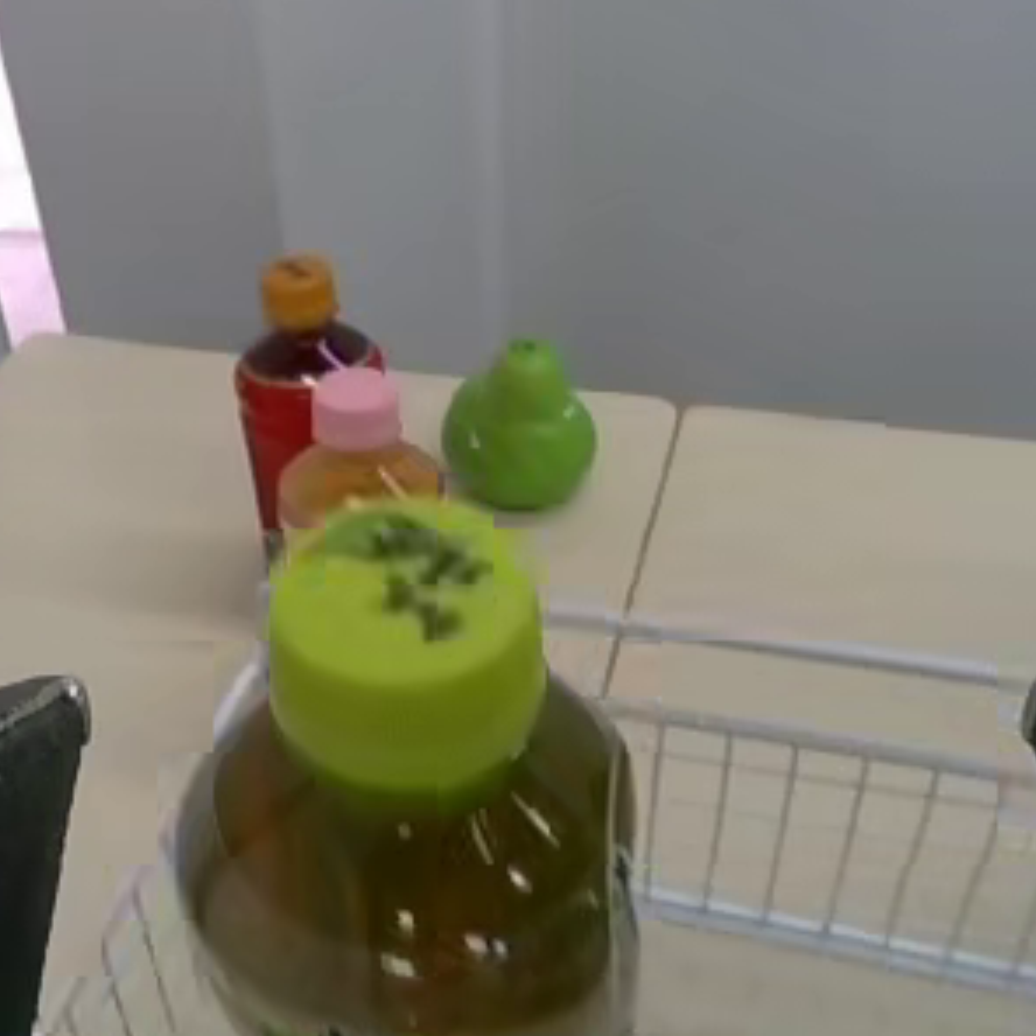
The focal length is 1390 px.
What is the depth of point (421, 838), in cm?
15.4
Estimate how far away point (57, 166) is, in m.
0.940
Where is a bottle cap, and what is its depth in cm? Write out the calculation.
Pixel: (404, 617)
Edge pixels: (271, 645), (540, 645)
Apparent span = 540 - 271 = 269 px
Physical span: about 2.8 cm
Distance = focal length * physical span / apparent span = 1390 * 2.8 / 269 = 14.5 cm
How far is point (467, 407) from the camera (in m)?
0.642
